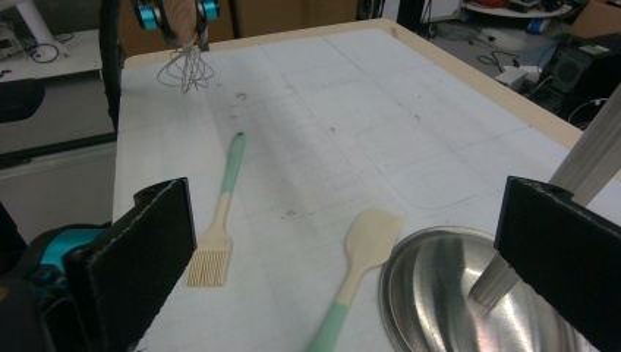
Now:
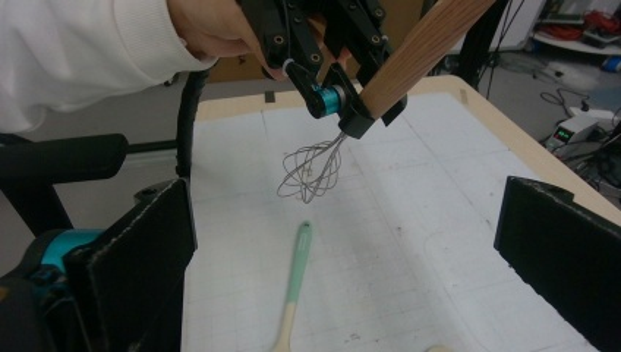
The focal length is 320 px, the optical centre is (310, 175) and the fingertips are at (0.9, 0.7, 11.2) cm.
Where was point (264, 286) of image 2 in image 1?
[198, 186]
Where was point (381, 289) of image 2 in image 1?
[316, 175]
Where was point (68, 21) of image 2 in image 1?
out of view
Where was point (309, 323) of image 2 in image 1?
[245, 208]
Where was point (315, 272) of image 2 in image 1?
[250, 169]
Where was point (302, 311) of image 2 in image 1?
[237, 200]
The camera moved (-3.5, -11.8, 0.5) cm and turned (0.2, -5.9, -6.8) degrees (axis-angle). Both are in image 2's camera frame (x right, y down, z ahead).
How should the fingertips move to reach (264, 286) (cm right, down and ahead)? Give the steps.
Same point in image 1: (198, 186)
Lens distortion: small
Corrected for the turn = (198, 186) rotated by (-0.2, 5.9, 6.8) degrees = (233, 176)
Shift in y = 176 - 286 = -110 px
Pixels from centre = 176 - 175 = 1 px
Depth = (focal length · move down - pixels from centre · move ahead) / shift = (320 · (-11.8) - 1 · 0.5) / (-110) = (-3776 - 0.5) / (-110) = -3776.5 / (-110) = 34.3 cm
Right of the camera ≈ -5.0 cm
Down from the camera ≈ 12.1 cm
From the fingertips = (right, down, depth) - fingertips = (-5.0, 12.1, 34.3) - (0.9, 0.7, 11.2) = (-5.9, 11.4, 23.1) cm
Between the fingers? no
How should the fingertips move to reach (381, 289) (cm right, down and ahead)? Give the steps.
Same point in image 1: (316, 175)
Lens distortion: small
Corrected for the turn = (316, 175) rotated by (-0.2, 5.9, 6.8) degrees = (349, 179)
Shift in y = 179 - 289 = -110 px
Pixels from centre = 179 - 175 = 4 px
Depth = (focal length · move down - pixels from centre · move ahead) / shift = (320 · (-11.8) - 4 · 0.5) / (-110) = (-3776 - 2) / (-110) = -3778 / (-110) = 34.3 cm
Right of the camera = (x - centre x) · depth / focal length = (381 - 310) · 34.3 / 320 = 7.6 cm
Down from the camera = (y - centre y) · depth / focal length = (289 - 175) · 34.3 / 320 = 12.2 cm
From the fingertips = (right, down, depth) - fingertips = (7.6, 12.2, 34.3) - (0.9, 0.7, 11.2) = (6.7, 11.5, 23.1) cm
Between the fingers? no
